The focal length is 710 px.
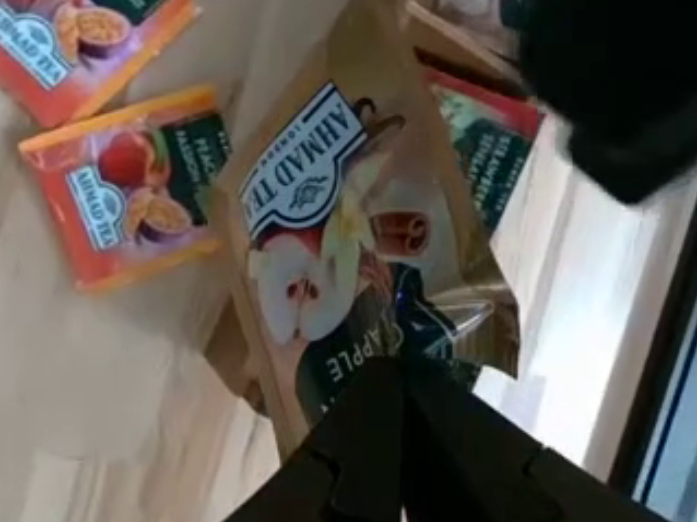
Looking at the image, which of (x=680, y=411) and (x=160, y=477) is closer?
(x=160, y=477)

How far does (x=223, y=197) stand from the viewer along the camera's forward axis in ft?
0.424

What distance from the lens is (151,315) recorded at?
11.57 inches

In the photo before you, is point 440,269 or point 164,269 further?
point 164,269

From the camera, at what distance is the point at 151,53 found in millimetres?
272

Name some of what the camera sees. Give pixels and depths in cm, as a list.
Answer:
- brown apple tea sachet (350, 250): 11.1 cm

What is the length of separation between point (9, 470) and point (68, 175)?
4.76 inches

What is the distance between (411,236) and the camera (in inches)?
4.12

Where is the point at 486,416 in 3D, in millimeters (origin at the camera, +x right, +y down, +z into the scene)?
(16, 18, 83)

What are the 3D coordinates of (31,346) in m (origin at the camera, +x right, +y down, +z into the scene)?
(-0.125, 0.033, 0.276)

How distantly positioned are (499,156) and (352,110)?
0.191m

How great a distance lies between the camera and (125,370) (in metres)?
0.293

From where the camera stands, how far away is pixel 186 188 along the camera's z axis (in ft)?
0.942

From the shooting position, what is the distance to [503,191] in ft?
0.961

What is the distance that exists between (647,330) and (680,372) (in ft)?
0.104

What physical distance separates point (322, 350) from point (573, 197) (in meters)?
0.295

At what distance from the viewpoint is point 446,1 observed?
29.0 cm

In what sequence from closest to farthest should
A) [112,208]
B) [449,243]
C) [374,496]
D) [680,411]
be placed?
1. [374,496]
2. [449,243]
3. [112,208]
4. [680,411]
